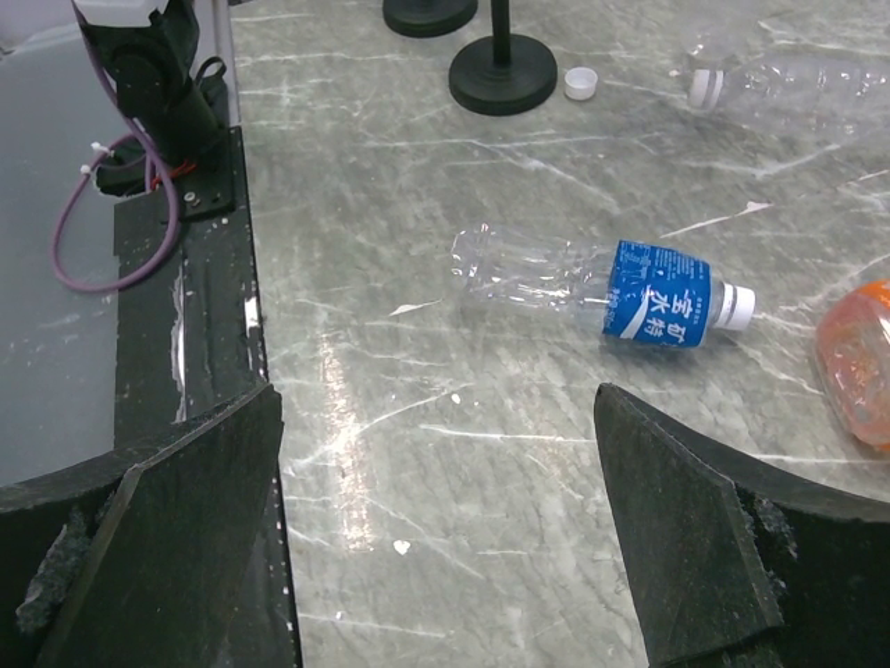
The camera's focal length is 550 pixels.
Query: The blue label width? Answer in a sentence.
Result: The blue label measures 0.063 meters across.
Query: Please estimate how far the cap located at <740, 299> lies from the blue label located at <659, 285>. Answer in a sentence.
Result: The direct distance between the cap located at <740, 299> and the blue label located at <659, 285> works out to 0.057 meters.
